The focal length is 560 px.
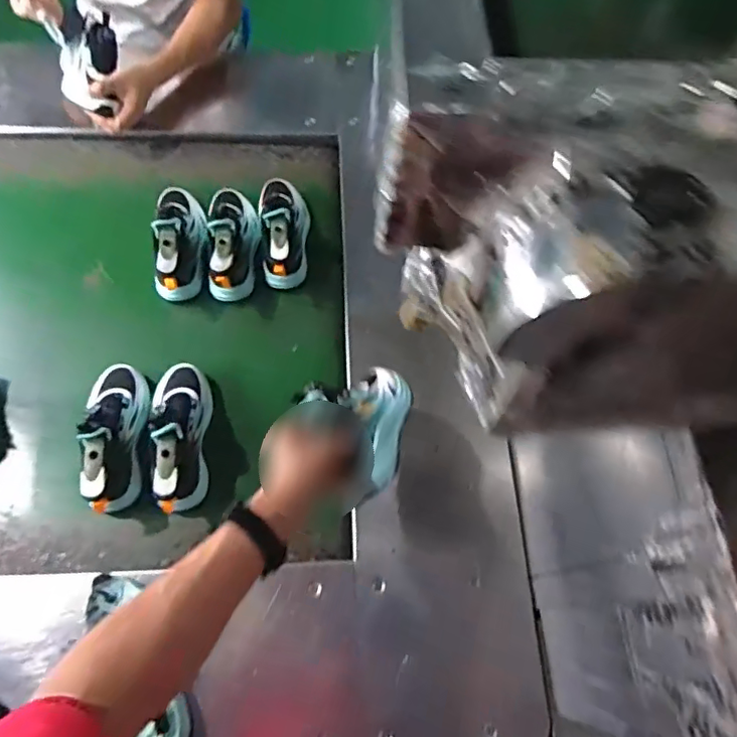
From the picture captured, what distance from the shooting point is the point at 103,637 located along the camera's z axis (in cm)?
38.7

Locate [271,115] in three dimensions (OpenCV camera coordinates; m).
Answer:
(-0.205, -0.535, 1.193)

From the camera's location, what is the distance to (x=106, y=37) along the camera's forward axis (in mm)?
990

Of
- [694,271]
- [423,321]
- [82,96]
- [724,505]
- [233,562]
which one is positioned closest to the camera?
[694,271]

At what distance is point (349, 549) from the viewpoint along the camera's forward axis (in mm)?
785

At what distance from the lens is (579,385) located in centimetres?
32.8

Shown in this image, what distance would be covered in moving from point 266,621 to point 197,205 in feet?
2.307

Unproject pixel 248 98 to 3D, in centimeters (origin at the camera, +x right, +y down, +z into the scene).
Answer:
(-24.9, -56.0, 116.9)

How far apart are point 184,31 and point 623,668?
3.888ft

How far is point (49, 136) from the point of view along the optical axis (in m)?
1.046

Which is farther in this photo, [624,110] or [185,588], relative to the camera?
[185,588]

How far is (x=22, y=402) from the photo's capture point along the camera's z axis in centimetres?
89.3

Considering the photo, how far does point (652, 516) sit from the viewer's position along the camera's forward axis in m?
0.494

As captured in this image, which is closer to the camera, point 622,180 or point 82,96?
point 622,180

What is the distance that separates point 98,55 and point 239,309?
1.680ft

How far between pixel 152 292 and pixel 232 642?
0.591 meters

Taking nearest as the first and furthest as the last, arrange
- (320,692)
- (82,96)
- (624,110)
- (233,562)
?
(624,110) < (233,562) < (320,692) < (82,96)

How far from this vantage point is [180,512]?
0.804 meters

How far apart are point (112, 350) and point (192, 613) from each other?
0.650 m

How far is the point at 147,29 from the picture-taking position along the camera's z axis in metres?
1.175

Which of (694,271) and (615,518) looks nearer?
(694,271)

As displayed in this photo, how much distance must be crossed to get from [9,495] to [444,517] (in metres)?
0.629

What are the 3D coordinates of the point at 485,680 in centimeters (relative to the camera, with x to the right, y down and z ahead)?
(15.1, 40.1, 72.6)
